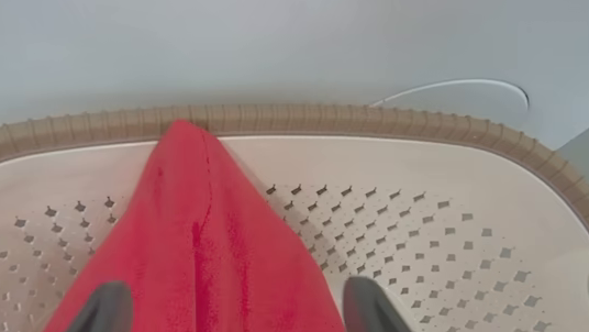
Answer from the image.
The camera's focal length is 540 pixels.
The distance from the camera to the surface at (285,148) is 9.8 inches.
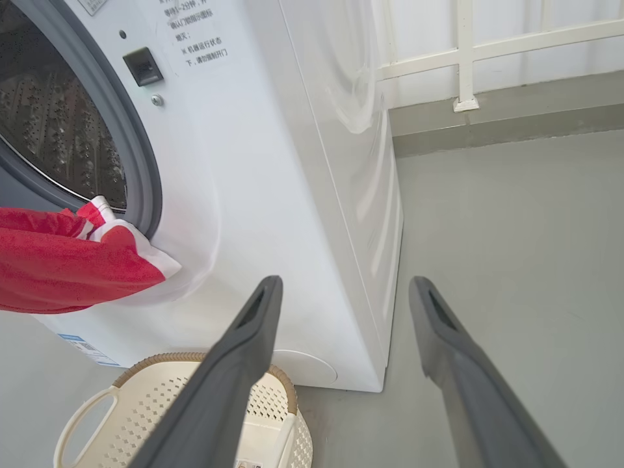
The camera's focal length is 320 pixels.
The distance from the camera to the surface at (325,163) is 11.1 inches.
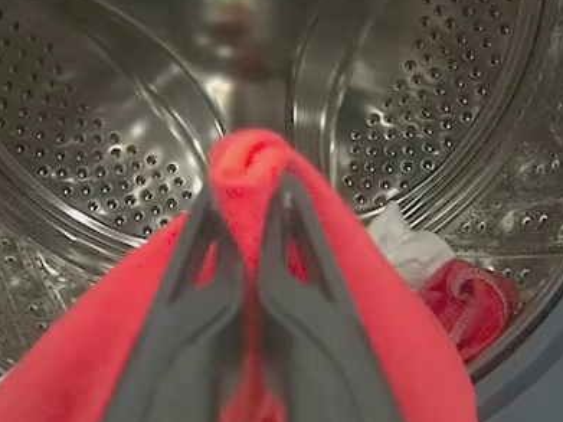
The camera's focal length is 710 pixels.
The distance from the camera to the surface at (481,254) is 12.9 inches.
